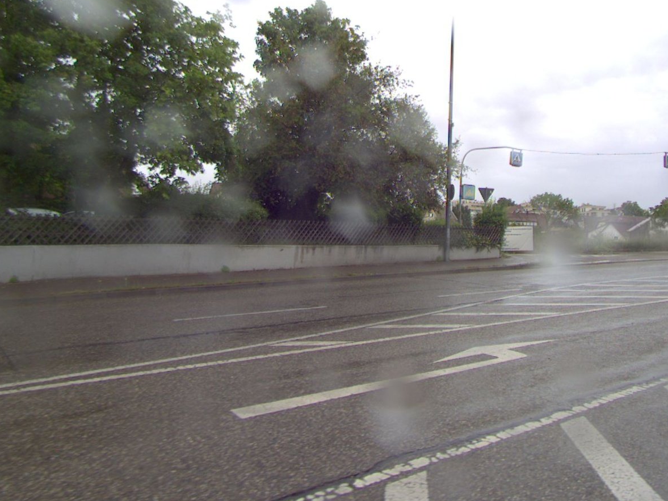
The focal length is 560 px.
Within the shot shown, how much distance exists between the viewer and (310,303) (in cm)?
1028

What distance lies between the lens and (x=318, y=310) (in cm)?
980

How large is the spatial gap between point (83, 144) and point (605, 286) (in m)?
13.8

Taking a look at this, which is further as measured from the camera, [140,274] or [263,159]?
[263,159]

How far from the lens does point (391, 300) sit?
11.0 metres

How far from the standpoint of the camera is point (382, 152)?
19.7 m

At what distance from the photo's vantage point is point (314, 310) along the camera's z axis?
9857 mm

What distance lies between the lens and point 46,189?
3859 cm

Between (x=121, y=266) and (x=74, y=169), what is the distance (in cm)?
262

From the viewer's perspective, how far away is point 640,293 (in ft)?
40.8

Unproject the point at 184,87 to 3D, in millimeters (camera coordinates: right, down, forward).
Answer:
(-4170, -4385, 15457)

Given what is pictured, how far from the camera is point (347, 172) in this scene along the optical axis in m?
19.0

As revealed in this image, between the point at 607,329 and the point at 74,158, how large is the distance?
44.9 feet

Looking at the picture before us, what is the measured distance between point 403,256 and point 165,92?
1008cm

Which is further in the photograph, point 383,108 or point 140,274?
point 383,108

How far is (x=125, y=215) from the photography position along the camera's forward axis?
14.5 m

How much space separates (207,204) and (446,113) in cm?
993

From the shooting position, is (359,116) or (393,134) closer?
(393,134)

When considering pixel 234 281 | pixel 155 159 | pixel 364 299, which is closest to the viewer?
pixel 364 299

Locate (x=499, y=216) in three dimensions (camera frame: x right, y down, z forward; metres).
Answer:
(7.10, -1.42, 23.92)

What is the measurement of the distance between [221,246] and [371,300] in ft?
21.7

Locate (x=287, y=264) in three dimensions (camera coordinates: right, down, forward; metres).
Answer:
(-1.41, 0.42, 17.15)

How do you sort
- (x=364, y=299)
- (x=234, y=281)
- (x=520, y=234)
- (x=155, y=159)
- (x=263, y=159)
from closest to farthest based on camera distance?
(x=364, y=299), (x=234, y=281), (x=155, y=159), (x=263, y=159), (x=520, y=234)
